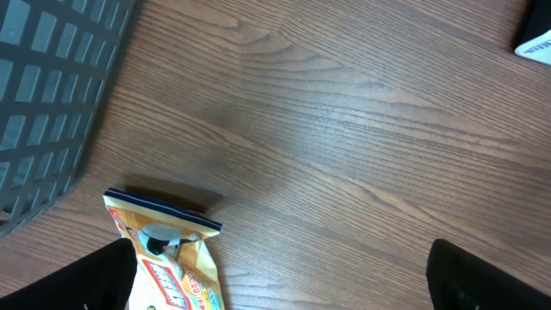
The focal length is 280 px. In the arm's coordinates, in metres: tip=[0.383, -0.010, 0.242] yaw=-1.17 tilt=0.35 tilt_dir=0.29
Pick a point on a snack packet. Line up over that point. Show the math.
Snack packet: pixel (176, 284)
Going straight down, the gripper lands at: (267, 160)
Offset right in the picture ≈ -0.102 m
Offset up in the picture ≈ -0.135 m
Picture right, in the arm's axes = (cos(yaw), sin(yaw)) = (cos(-1.17), sin(-1.17)) = (0.390, -0.921)
Picture up, in the arm's axes = (-sin(yaw), cos(yaw)) = (0.921, 0.390)
Move = offset right · picture right + offset up · picture up = -0.102 · (0.390, -0.921) + (-0.135) · (0.921, 0.390) = (-0.164, 0.041) m
Target = tip + move = (0.383, -0.010) + (-0.164, 0.041) = (0.219, 0.031) m
Distance to move = √((-0.164)² + 0.041²) = 0.169 m
Lined up to begin with (within 0.02 m)? 0.169 ≥ 0.02, so no
